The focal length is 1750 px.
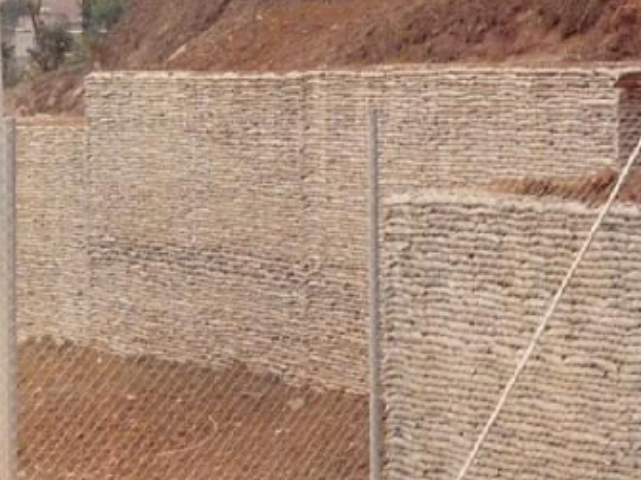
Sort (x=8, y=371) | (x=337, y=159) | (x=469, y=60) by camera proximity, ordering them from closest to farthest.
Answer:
1. (x=8, y=371)
2. (x=337, y=159)
3. (x=469, y=60)

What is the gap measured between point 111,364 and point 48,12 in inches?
1015

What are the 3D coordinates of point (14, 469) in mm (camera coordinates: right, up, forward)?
(-976, -732, 5565)

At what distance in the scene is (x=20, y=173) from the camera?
17468 mm

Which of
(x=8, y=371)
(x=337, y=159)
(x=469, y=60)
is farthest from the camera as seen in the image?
(x=469, y=60)

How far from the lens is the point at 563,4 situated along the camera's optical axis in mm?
17376

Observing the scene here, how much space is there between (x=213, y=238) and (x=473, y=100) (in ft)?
9.80

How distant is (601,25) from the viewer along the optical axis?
16747 millimetres

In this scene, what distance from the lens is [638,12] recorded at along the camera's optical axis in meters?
16.5

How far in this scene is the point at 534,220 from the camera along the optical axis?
935 cm

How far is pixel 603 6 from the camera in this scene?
17000 mm

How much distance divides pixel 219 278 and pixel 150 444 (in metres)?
2.07

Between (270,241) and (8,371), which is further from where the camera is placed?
(270,241)

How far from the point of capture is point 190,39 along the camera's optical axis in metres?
26.1

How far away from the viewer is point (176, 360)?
593 inches

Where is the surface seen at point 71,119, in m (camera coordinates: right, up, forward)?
(-2.75, 1.33, 19.38)

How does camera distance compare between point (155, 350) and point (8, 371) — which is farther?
point (155, 350)

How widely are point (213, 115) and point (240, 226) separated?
3.64ft

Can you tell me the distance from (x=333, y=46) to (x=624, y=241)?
1148 centimetres

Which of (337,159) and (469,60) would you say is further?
(469,60)

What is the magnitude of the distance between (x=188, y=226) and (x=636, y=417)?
7.24 meters

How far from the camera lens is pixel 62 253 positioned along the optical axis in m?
16.8

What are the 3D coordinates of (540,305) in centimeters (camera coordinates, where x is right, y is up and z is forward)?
(117, -35, 929)
